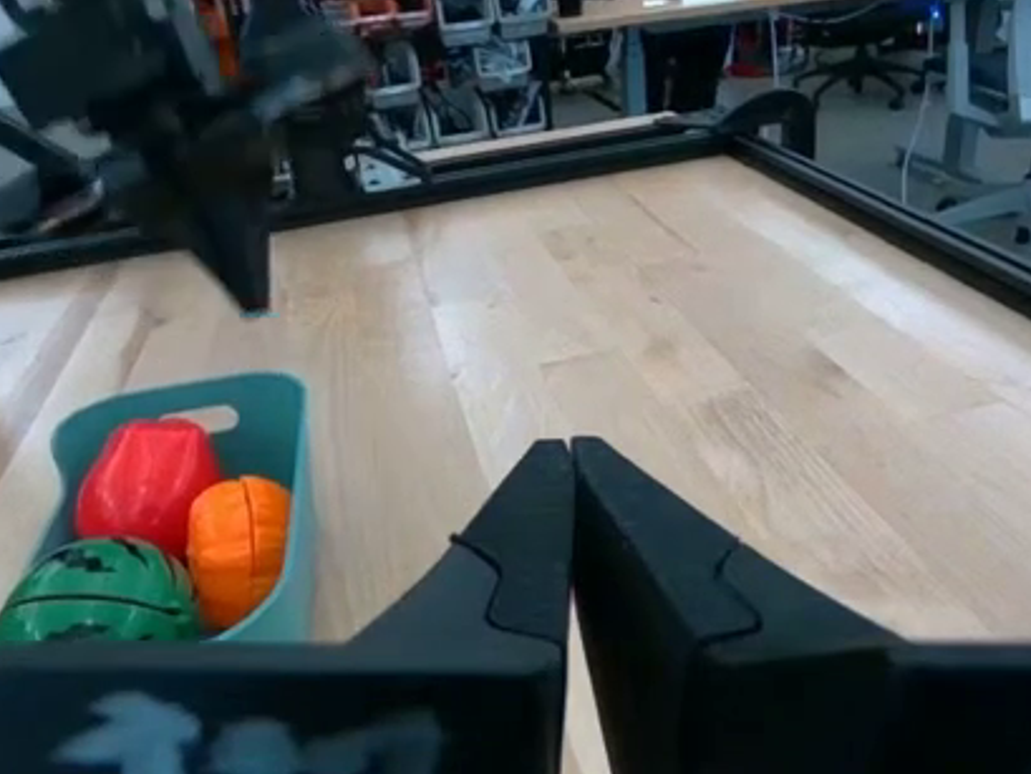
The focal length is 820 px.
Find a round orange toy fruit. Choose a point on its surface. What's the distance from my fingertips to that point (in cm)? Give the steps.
Where the fingertips would meet: pixel (563, 469), depth ~ 10.9 cm
Round orange toy fruit: pixel (243, 508), depth ~ 28.4 cm
Forward = object depth - fingertip depth = 28.4 - 10.9 = 17.5 cm
Right of the fingertips ~ -9.5 cm
Down from the fingertips ~ 4.3 cm
Total distance = sqrt(forward**2 + right**2 + down**2) = sqrt(17.5**2 + (-9.5)**2 + 4.3**2) = 20.4 cm
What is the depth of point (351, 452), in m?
0.391
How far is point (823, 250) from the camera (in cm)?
52.6
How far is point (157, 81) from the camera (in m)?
0.327
